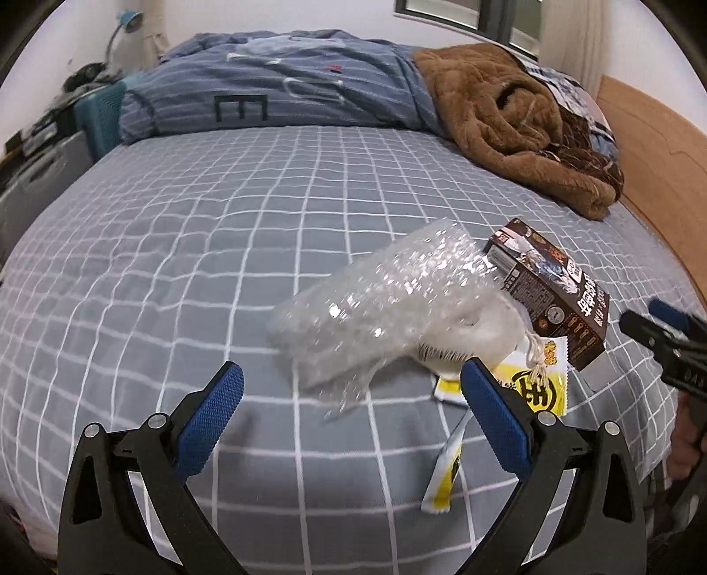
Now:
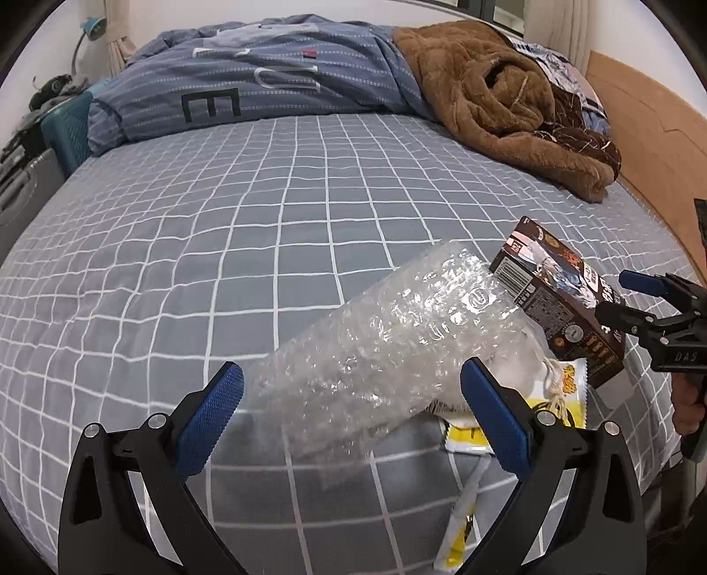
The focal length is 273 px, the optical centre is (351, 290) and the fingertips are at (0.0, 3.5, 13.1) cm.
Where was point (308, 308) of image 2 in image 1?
[323, 275]
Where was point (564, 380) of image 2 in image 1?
[545, 353]
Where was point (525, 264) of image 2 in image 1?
[510, 252]
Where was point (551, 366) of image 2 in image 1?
[534, 340]
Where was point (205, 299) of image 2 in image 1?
[236, 263]
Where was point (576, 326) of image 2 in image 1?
[557, 308]
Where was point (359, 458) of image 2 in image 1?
[358, 400]
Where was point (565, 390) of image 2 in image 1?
[546, 362]
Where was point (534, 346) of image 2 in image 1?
[517, 319]
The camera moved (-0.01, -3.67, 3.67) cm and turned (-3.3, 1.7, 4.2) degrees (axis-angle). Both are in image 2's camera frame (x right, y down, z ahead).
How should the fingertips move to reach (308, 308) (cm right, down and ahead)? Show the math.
In image 1: (323, 275)
Lens distortion: small
Corrected for the turn = (323, 275) rotated by (3.3, -1.7, -4.2) degrees = (313, 262)
Parallax in y = 262 - 308 = -46 px
Pixels from centre = 262 - 290 = -28 px
Depth = (focal length * move down - pixels from centre * move ahead) / parallax = (273 * (-3.67) - (-28) * 3.67) / (-46) = (-1001.91 - (-102.76)) / (-46) = -899.15 / (-46) = 19.5 cm
Right of the camera = (x - centre x) * depth / focal length = (308 - 351) * 19.5 / 273 = -3.1 cm
Down from the camera = (y - centre y) * depth / focal length = (308 - 290) * 19.5 / 273 = 1.3 cm
Offset = (right, down, depth) - fingertips = (-3.1, 1.3, 19.5) - (0.0, 3.5, 13.1) = (-3.1, -2.2, 6.4) cm
Would closing now pinch that exact spot? no
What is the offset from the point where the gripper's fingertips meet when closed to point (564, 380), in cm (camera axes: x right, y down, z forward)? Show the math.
In image 1: (545, 353)
Lens distortion: too large to triangulate
Depth: about 14.6 cm
Right of the camera: about 15.6 cm
Down from the camera: about 6.6 cm
Offset = (right, down, depth) - fingertips = (15.6, 6.6, 14.6) - (0.0, 3.5, 13.1) = (15.6, 3.1, 1.5) cm
Would closing now pinch that exact spot? no
